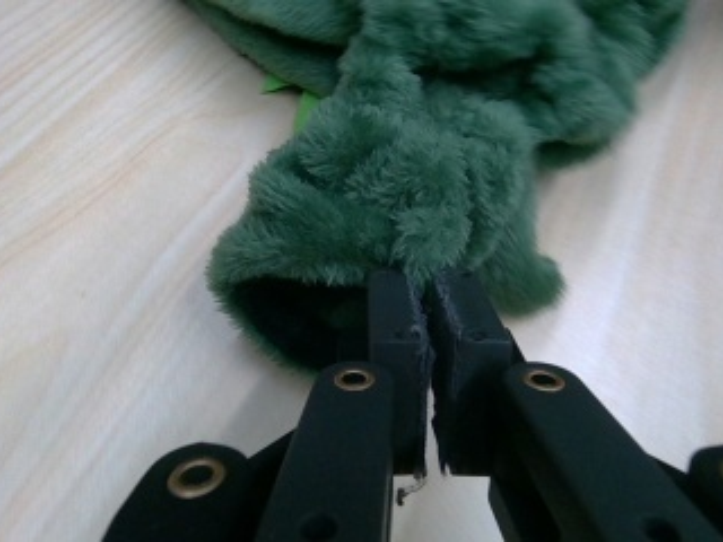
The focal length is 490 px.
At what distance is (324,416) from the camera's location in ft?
0.21

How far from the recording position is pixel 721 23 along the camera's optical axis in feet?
0.68

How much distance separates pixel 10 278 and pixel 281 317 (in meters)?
0.08

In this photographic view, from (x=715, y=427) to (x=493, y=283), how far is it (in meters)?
0.08

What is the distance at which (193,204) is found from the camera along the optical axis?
0.15m

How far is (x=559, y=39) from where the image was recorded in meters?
0.13

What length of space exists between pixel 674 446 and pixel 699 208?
8.2 centimetres

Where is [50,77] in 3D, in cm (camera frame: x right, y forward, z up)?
(-10.6, 16.9, 6.6)

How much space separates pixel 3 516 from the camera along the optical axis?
11.1cm

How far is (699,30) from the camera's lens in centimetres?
20.3

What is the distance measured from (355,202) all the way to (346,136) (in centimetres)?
1.5

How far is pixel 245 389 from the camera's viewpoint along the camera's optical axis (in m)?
0.13

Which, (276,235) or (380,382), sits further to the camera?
(276,235)

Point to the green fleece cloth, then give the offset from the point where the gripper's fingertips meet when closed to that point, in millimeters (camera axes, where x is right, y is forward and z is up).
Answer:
(428,170), offset (1, -14, 28)

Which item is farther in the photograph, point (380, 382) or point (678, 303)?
point (678, 303)

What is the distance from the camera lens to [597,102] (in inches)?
5.05

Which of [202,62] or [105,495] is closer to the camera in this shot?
[105,495]

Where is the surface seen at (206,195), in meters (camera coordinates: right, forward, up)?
(-0.047, 0.152, 0.023)
